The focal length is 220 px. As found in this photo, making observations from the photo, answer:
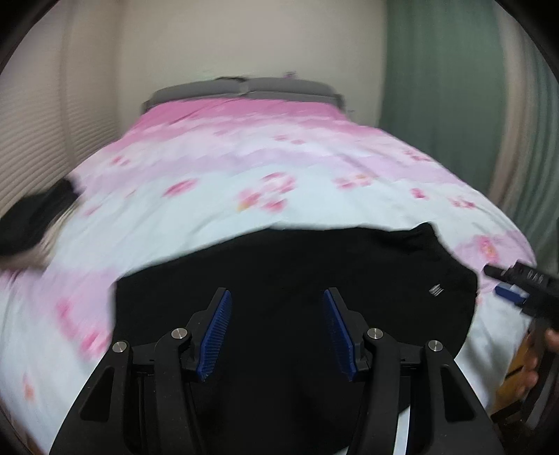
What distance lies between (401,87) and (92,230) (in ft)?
8.226

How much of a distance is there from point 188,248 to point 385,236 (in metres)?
0.310

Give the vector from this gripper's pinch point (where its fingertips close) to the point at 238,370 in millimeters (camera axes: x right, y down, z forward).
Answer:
(-36, 89, 41)

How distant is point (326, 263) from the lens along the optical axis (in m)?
0.281

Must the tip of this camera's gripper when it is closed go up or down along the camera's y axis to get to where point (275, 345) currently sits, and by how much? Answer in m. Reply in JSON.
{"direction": "down", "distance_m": 0.073}

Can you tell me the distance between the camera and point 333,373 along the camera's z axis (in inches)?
6.87

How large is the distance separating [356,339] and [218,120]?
1.278 metres

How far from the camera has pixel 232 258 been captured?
27.3 centimetres

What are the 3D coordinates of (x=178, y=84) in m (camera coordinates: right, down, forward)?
(-0.996, -1.548, 1.601)

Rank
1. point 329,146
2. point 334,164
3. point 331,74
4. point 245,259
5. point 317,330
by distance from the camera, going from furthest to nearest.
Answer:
point 331,74 > point 329,146 > point 334,164 > point 245,259 > point 317,330

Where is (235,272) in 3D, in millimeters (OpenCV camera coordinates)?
(-51, 42, 256)

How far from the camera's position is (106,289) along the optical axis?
0.749 ft

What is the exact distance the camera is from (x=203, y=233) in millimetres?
322

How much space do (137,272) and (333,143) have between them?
0.711 metres

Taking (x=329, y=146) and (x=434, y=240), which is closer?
(x=434, y=240)

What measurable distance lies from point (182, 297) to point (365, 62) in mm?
2732

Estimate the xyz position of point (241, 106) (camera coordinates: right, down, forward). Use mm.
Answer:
(-244, -918, 1287)

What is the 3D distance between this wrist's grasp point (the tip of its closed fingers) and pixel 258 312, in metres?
0.105

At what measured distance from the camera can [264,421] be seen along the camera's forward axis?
13.1 centimetres

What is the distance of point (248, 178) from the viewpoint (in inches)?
17.42

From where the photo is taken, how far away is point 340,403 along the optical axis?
14.6 centimetres

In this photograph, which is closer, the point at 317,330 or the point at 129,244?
the point at 317,330

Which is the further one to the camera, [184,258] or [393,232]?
[393,232]

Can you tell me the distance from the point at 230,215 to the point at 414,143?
2033 millimetres

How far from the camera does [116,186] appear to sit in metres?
0.452

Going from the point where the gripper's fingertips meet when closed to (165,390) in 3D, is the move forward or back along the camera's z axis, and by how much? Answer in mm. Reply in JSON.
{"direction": "back", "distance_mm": 85}

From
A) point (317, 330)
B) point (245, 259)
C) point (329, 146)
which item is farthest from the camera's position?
point (329, 146)
